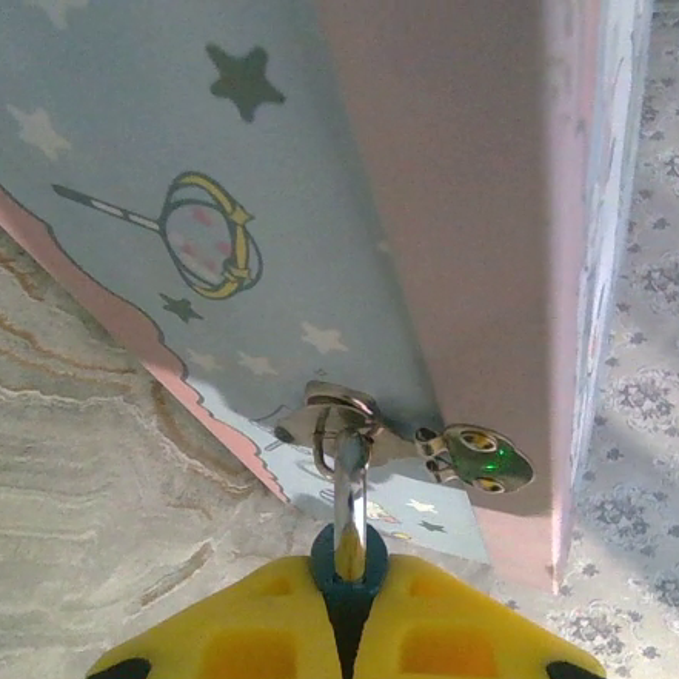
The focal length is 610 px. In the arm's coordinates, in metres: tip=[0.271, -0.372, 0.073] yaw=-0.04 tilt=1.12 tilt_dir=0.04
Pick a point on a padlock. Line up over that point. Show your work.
Padlock: pixel (345, 559)
Going straight down, the gripper lands at: (86, 507)
Error right in the image: about -0.007 m (measured parallel to the ground, though from here the point appears right of the landing spot)
Error up in the image: about 0.014 m (measured parallel to the ground, though from here the point appears below the landing spot)
Image right, in the arm's axes = (cos(yaw), sin(yaw)) = (cos(-0.04), sin(-0.04)) = (0.999, -0.040)
Image up, in the arm's axes = (-sin(yaw), cos(yaw)) = (0.040, 0.999)
Move = error right * image right + error up * image up = -0.007 * (0.999, -0.040) + 0.014 * (0.040, 0.999) = (-0.006, 0.014) m
Goal = tip + move = (0.271, -0.372) + (-0.006, 0.014) = (0.265, -0.358) m
Distance to move = sqrt((-0.006)^2 + 0.014^2) = 0.015 m
Already lined up (within 0.02 m)? 0.015 < 0.02, so yes
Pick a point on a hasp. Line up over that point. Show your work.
Hasp: pixel (345, 421)
Going straight down, the gripper lands at: (86, 507)
Error right in the image: about 0.006 m
Error up in the image: about 0.027 m
Image right, in the arm's axes = (cos(yaw), sin(yaw)) = (cos(-0.04), sin(-0.04)) = (0.999, -0.040)
Image up, in the arm's axes = (-sin(yaw), cos(yaw)) = (0.040, 0.999)
Move = error right * image right + error up * image up = 0.006 * (0.999, -0.040) + 0.027 * (0.040, 0.999) = (0.007, 0.027) m
Goal = tip + move = (0.271, -0.372) + (0.007, 0.027) = (0.278, -0.345) m
Distance to move = sqrt(0.007^2 + 0.027^2) = 0.028 m
Already lined up (within 0.02 m)? 0.028 >= 0.02, so no
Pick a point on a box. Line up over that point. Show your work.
Box: pixel (224, 154)
Going straight down, the gripper lands at: (86, 507)
Error right in the image: about -0.021 m (measured parallel to the ground, though from here the point appears right of the landing spot)
Error up in the image: about 0.065 m
Image right, in the arm's axes = (cos(yaw), sin(yaw)) = (cos(-0.04), sin(-0.04)) = (0.999, -0.040)
Image up, in the arm's axes = (-sin(yaw), cos(yaw)) = (0.040, 0.999)
Move = error right * image right + error up * image up = -0.021 * (0.999, -0.040) + 0.065 * (0.040, 0.999) = (-0.018, 0.066) m
Goal = tip + move = (0.271, -0.372) + (-0.018, 0.066) = (0.253, -0.306) m
Distance to move = sqrt((-0.018)^2 + 0.066^2) = 0.068 m
Already lined up (within 0.02 m)? 0.068 >= 0.02, so no
